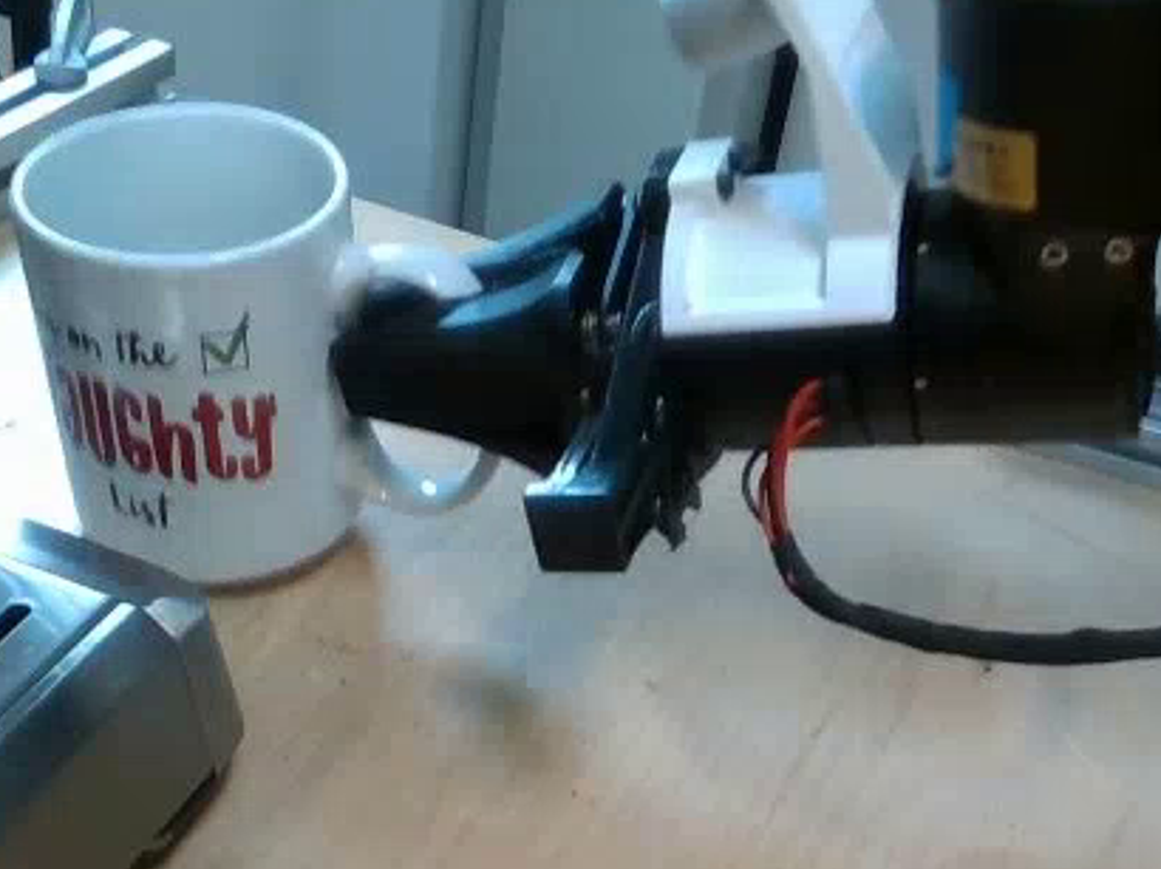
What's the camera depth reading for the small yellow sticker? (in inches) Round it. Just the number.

13

